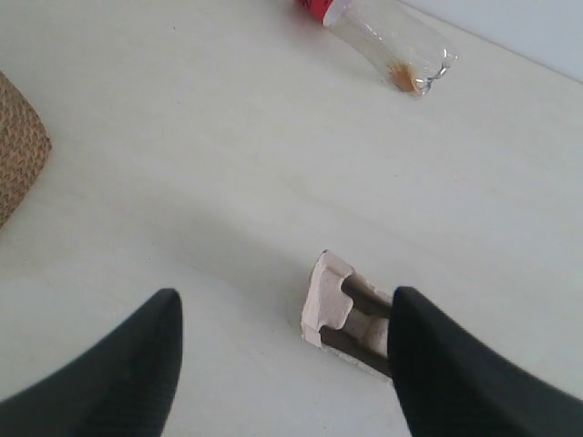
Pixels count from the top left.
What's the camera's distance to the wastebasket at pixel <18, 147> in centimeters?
33.2 cm.
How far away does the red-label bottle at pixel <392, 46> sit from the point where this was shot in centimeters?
46.3 cm.
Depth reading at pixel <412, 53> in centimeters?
46.4 cm.
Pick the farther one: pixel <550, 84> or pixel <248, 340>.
Pixel <550, 84>.
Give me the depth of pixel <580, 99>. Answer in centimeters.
47.6 cm.
